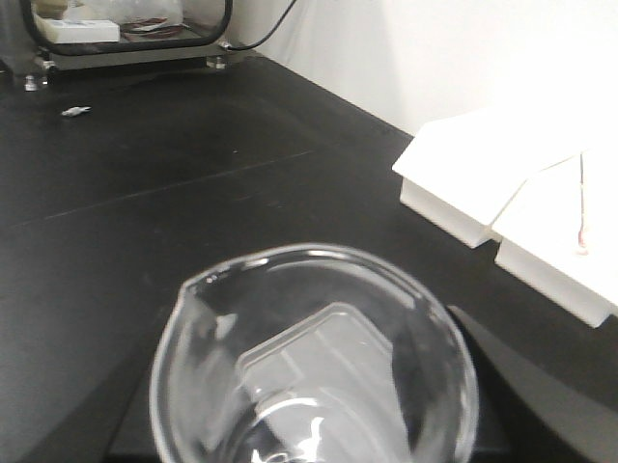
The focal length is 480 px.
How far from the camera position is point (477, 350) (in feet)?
0.32

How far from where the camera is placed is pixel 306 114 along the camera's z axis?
37.08 inches

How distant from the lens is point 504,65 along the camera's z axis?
75.2 centimetres

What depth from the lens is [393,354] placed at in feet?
0.37

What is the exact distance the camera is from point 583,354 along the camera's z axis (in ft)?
1.61

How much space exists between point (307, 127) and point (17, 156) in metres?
0.46

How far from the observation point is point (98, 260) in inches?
20.31

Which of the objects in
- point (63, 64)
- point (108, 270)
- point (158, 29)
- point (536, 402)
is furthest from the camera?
point (158, 29)

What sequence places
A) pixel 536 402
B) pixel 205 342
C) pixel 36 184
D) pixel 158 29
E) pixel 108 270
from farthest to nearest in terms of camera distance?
1. pixel 158 29
2. pixel 36 184
3. pixel 108 270
4. pixel 205 342
5. pixel 536 402

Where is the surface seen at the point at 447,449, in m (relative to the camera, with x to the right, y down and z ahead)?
(0.024, 0.042, 0.086)

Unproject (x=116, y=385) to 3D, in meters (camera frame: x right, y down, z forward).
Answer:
(-0.036, 0.032, 0.090)

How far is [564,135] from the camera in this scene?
2.331 ft

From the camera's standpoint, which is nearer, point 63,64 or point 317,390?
point 317,390

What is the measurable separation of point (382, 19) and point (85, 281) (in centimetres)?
70.3

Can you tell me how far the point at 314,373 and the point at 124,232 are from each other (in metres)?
0.49

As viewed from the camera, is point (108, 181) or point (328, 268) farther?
point (108, 181)

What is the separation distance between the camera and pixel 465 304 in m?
0.53

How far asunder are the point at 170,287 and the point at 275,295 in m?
0.41

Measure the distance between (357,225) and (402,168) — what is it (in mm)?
101

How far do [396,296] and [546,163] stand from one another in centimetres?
58.0

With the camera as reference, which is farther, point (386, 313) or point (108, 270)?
point (108, 270)

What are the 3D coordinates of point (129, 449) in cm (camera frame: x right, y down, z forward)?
(-2.8, 3.7, 7.6)

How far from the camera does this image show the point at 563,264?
20.54 inches
